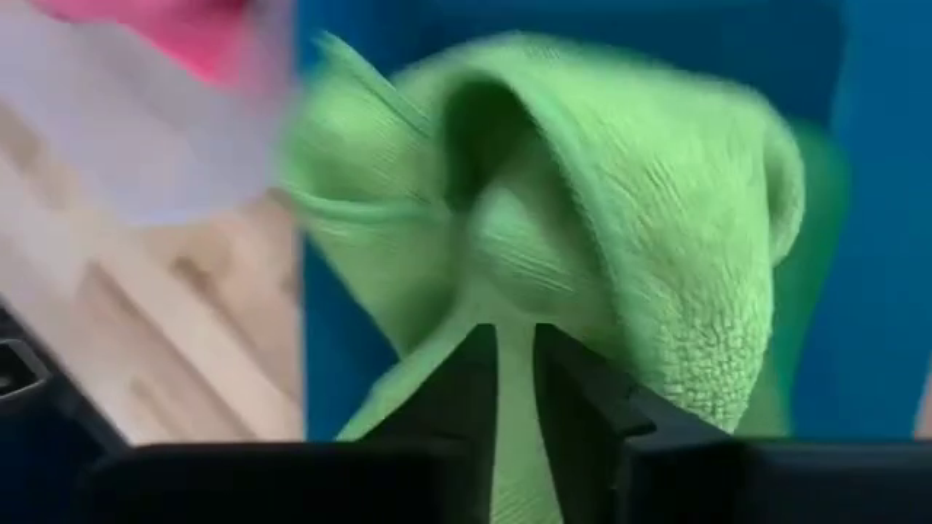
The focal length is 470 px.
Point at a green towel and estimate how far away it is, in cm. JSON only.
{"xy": [551, 181], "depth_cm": 10.8}
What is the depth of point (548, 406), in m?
0.091
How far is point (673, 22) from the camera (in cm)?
17.8
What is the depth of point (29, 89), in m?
0.296
